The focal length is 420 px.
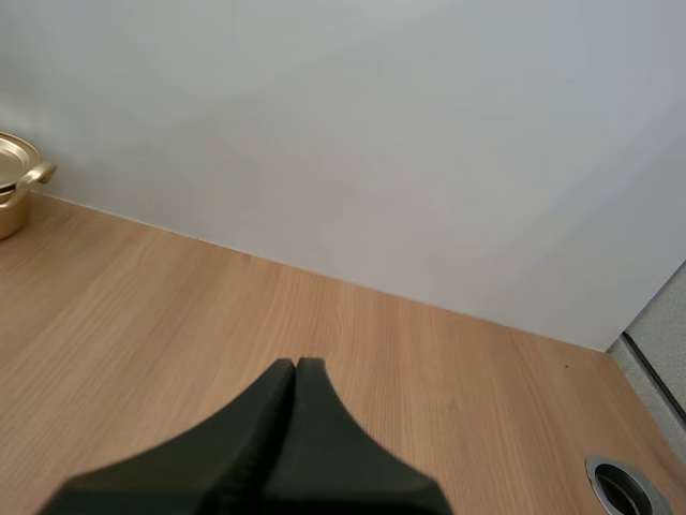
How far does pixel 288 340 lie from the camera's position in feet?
1.49

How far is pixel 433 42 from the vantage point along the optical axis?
40.9 cm

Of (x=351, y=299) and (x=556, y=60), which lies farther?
(x=351, y=299)

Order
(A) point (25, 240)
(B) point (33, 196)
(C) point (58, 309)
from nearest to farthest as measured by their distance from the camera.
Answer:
(C) point (58, 309), (A) point (25, 240), (B) point (33, 196)

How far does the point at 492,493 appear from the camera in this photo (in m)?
0.37

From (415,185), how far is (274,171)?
16.8 cm

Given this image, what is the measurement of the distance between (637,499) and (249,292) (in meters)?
0.46

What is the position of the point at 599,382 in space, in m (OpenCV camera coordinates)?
(0.336, 0.160, 0.544)

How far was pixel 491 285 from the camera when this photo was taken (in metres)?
0.56

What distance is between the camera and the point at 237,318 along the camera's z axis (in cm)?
46.0

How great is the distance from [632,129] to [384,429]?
1.333 feet

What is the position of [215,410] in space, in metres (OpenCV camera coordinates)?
(-0.114, 0.131, 0.364)

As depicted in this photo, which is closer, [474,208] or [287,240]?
[474,208]

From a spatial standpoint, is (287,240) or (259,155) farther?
(287,240)

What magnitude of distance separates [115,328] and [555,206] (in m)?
0.50

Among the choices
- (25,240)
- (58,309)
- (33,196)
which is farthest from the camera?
(33,196)

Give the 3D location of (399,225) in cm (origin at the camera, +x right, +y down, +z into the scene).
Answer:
(6.7, -4.5, 52.1)

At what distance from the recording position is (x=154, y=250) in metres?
0.52

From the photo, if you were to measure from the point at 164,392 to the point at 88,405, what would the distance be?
5.8cm

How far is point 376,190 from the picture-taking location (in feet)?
1.63

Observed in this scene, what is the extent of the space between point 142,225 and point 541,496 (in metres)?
0.55

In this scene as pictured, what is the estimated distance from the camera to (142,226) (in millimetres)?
547

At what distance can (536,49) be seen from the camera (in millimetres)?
405
